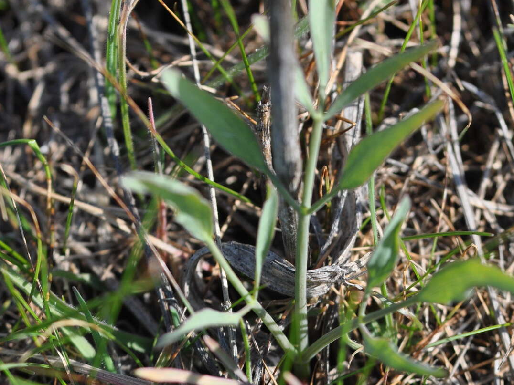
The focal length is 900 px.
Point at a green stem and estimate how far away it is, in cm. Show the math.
Position in the image: (305, 239)
Endpoints: (297, 352), (319, 116)
Apparent size = √((319 − 297)² + (352 − 116)²) = 237 px
Physical size ≈ 5.3 cm
Distance = focal length × physical size / apparent size = 900 × 5.3 / 237 = 20.1 cm
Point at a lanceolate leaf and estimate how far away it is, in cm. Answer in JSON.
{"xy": [457, 286], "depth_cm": 17.0}
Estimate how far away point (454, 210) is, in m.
0.273
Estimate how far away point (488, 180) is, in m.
0.279
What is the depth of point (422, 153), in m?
0.278
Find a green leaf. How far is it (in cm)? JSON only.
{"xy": [325, 3], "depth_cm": 18.1}
